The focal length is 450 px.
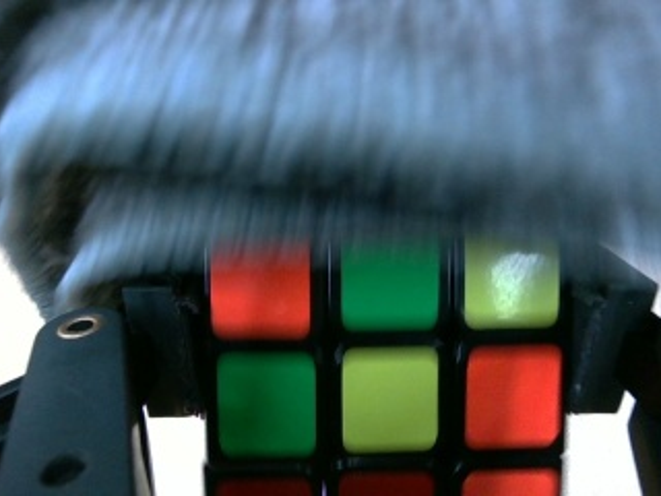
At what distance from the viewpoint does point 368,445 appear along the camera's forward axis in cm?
7.7

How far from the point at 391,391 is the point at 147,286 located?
44mm

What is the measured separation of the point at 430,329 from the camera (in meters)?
0.075

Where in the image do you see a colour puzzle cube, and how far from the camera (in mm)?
(387, 362), 76 mm

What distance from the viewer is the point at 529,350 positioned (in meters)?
0.075

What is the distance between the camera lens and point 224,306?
0.076m

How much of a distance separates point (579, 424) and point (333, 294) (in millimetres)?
121

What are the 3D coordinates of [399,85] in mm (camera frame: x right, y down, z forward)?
(12, -28, 77)

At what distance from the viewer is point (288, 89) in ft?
0.253

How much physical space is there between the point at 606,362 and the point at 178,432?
0.538 ft

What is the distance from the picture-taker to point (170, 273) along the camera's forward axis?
0.252 feet

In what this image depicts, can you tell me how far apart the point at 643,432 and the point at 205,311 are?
0.073 meters

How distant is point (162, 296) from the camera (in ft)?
0.237

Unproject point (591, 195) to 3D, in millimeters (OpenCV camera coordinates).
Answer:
(40, -8, 67)

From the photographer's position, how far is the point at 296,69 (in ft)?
0.255
